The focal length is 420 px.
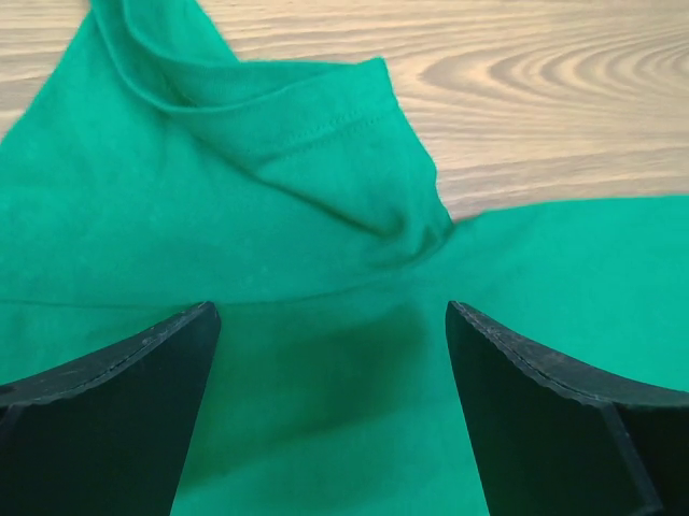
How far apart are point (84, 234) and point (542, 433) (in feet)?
0.48

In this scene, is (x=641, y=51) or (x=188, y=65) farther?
(x=641, y=51)

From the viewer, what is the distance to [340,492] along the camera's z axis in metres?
0.16

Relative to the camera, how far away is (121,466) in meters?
0.09

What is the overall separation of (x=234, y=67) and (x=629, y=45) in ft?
0.68

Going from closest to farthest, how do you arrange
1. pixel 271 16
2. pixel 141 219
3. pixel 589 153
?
pixel 141 219, pixel 271 16, pixel 589 153

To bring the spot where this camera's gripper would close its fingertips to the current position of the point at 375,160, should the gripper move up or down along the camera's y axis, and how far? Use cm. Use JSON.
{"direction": "up", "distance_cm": 5.7}

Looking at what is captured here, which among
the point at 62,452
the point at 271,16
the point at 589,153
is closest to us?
the point at 62,452

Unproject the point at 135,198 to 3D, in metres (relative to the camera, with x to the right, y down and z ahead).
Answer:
(-0.074, -0.023, 0.147)

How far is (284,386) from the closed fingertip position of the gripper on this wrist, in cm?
3.6

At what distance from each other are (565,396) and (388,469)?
114 millimetres

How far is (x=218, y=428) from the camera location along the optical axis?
0.15m

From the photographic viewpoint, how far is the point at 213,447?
0.488 ft

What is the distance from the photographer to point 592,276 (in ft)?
0.67

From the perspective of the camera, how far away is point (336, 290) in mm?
166

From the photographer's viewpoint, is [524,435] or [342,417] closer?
[524,435]

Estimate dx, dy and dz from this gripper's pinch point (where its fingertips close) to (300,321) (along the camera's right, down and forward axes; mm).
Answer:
(-12, 6, 12)

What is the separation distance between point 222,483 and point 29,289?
93mm

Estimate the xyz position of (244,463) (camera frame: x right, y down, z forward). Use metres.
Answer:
(-0.037, 0.072, 0.151)

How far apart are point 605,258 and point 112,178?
0.22m

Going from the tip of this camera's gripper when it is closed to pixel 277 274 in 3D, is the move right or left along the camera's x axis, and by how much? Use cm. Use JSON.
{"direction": "left", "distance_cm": 2.1}

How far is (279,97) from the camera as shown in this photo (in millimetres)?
153

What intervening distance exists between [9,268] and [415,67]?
0.567 feet

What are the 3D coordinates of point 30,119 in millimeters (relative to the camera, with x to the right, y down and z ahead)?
(-107, -49, 140)

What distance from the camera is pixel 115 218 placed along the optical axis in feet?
0.47

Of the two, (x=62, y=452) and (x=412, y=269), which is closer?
(x=62, y=452)

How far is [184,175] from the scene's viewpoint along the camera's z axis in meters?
0.15
